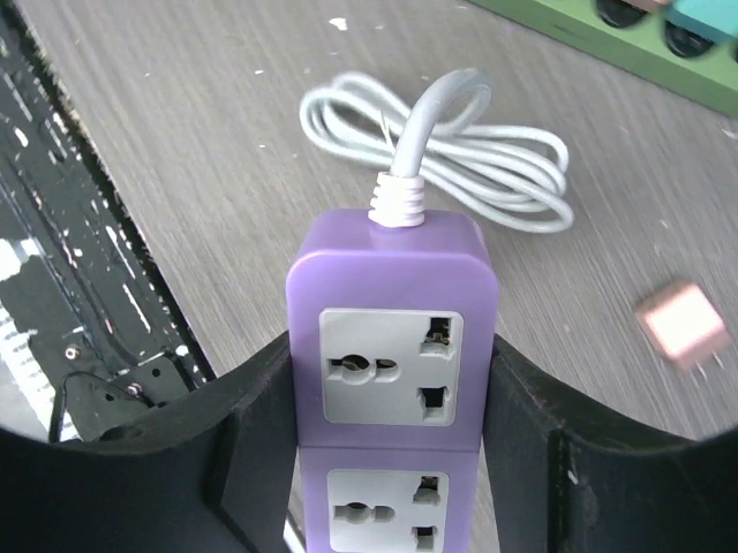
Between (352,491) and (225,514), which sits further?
(352,491)

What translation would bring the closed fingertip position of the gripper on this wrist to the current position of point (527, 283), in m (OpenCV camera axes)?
(0.103, -0.015, 0.188)

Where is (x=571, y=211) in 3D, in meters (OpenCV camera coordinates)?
(0.136, -0.044, 0.325)

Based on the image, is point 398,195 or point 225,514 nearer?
point 225,514

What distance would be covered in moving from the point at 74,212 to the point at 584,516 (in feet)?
1.284

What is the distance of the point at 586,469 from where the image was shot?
60 millimetres

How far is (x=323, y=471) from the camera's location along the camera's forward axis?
0.134 metres

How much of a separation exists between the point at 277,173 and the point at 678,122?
0.271 meters

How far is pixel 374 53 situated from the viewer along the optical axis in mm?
333

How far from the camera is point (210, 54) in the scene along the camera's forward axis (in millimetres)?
345

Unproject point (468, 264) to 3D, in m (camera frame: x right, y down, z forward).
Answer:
(0.022, -0.003, 0.108)

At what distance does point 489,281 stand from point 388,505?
72 mm

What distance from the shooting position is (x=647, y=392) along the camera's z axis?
0.336 m

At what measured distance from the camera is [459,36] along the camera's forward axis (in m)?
0.326

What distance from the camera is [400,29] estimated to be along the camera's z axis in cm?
33.0

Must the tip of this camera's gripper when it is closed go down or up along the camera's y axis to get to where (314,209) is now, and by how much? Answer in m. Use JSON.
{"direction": "up", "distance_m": 0.066}

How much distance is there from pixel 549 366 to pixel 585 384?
1.11 inches

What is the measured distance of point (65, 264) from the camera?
370 millimetres

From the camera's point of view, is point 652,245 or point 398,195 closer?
point 398,195

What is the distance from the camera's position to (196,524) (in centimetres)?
7.0

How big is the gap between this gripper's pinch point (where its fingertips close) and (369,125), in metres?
0.226

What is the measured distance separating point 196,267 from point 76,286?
0.296 ft

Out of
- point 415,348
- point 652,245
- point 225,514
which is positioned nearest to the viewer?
point 225,514

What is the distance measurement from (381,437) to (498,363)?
0.037 metres

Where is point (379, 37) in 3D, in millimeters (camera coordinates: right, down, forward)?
(8, -159, 332)

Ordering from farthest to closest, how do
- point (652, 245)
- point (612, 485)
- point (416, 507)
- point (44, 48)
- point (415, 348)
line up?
point (44, 48)
point (652, 245)
point (416, 507)
point (415, 348)
point (612, 485)

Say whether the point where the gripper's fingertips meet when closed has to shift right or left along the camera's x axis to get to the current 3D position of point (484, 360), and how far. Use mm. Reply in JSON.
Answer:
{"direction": "right", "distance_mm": 21}
